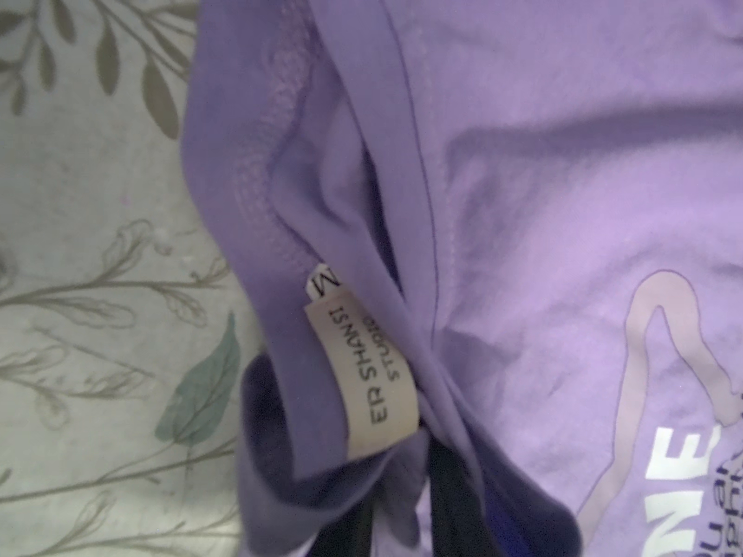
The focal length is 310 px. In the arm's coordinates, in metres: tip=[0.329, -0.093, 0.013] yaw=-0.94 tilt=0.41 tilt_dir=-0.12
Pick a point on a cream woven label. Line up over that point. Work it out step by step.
Cream woven label: at (362, 358)
Where the gripper would land: (396, 452)
Offset right in the picture ≈ -0.011 m
Offset up in the picture ≈ 0.035 m
Picture right, in the arm's axes = (cos(yaw), sin(yaw)) = (cos(-0.94), sin(-0.94)) = (0.590, -0.808)
Picture up, in the arm's axes = (-sin(yaw), cos(yaw)) = (0.808, 0.590)
Move = offset right × picture right + offset up × picture up = -0.011 × (0.590, -0.808) + 0.035 × (0.808, 0.590) = (0.022, 0.030) m
New position = tip + move = (0.329, -0.093) + (0.022, 0.030) = (0.351, -0.063) m
Distance to move = √(0.022² + 0.030²) = 0.037 m
Already lined up (within 0.02 m)? 0.037 ≥ 0.02, so no
